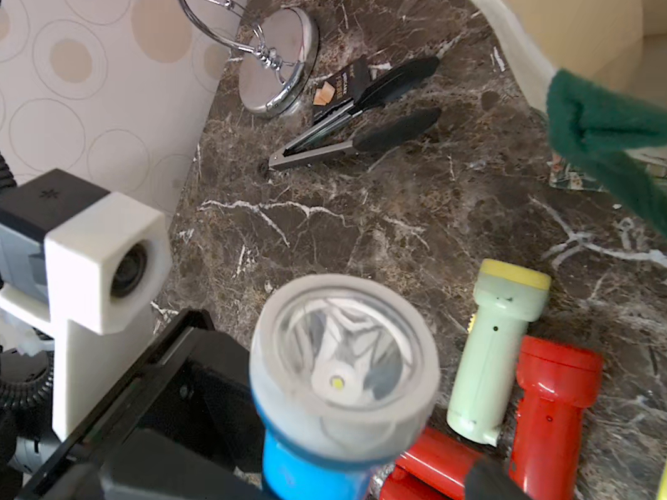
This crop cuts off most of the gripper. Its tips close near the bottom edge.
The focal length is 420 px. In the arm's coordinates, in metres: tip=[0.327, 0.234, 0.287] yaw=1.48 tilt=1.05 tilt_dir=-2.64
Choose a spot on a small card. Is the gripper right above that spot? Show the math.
Small card: pixel (347, 87)
Where the gripper would land: (566, 437)
Error right in the picture: about -0.154 m
Error up in the picture: about 0.334 m
Picture right, in the arm's axes = (cos(yaw), sin(yaw)) = (cos(1.48), sin(1.48)) = (0.091, 0.996)
Picture up, in the arm's axes = (-sin(yaw), cos(yaw)) = (-0.996, 0.091)
Move = error right * picture right + error up * picture up = -0.154 * (0.091, 0.996) + 0.334 * (-0.996, 0.091) = (-0.347, -0.123) m
Goal = tip + move = (0.327, 0.234) + (-0.347, -0.123) = (-0.020, 0.111) m
Length of the move = sqrt((-0.347)^2 + (-0.123)^2) = 0.368 m
Lined up (within 0.02 m)? 0.368 >= 0.02, so no
